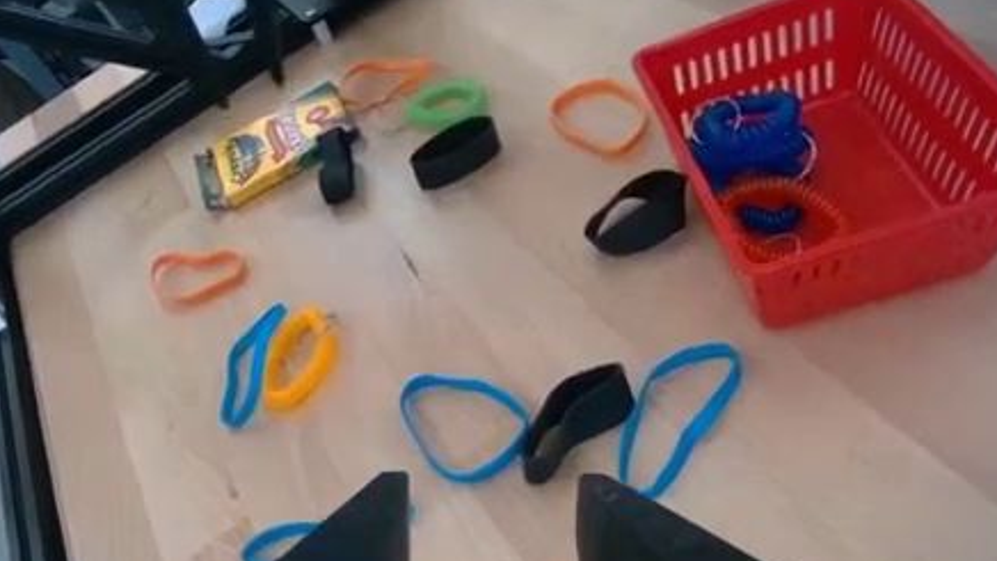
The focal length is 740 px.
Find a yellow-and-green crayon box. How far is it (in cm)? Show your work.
Position in the image: (261, 154)
Edge pixels: (201, 188), (344, 110)
Size in the image = sqrt((344 - 201)^2 + (188 - 110)^2) = 163 px
Real size: about 11.2 cm
Distance = focal length * real size / size in the image = 740 * 11.2 / 163 = 50.8 cm
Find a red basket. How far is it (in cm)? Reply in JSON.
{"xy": [943, 154], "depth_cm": 30.7}
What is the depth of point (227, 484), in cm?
36.5
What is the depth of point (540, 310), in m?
0.359
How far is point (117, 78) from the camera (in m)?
0.672
